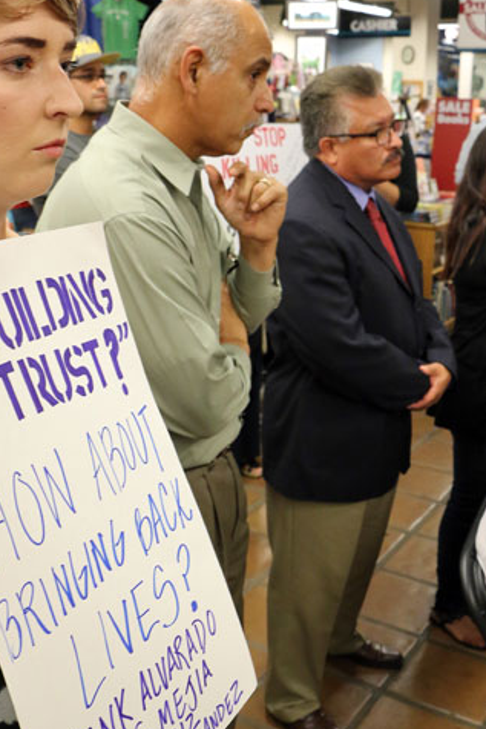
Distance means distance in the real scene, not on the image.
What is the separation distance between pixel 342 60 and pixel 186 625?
58.9 feet

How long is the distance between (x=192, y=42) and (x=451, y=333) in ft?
5.38

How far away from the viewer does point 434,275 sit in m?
6.02

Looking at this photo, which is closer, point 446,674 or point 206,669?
point 206,669

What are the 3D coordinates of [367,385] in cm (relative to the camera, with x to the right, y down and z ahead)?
(33, 6, 217)

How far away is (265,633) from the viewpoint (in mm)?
2866

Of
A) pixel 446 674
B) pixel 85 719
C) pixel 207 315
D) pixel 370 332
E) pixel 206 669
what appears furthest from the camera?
pixel 446 674

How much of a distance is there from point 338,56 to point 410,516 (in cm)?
1578

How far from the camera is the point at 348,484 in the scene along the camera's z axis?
7.39ft

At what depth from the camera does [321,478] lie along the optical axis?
224 cm

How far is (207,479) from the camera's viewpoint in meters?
1.67

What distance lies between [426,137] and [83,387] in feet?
28.7

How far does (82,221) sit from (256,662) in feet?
6.01

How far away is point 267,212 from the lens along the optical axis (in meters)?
1.58

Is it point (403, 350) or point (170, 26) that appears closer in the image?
point (170, 26)

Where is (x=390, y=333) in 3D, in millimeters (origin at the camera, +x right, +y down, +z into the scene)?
(410, -84, 2260)

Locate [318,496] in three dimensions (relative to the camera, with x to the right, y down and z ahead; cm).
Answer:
(21, 37, 226)

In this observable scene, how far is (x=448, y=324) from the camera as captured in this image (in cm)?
324

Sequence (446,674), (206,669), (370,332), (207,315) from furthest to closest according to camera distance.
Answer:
(446,674) → (370,332) → (207,315) → (206,669)

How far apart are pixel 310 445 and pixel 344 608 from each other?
0.72m

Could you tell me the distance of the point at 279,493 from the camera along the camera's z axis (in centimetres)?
234

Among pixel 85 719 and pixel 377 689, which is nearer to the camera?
pixel 85 719

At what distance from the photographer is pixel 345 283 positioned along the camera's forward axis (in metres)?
2.13
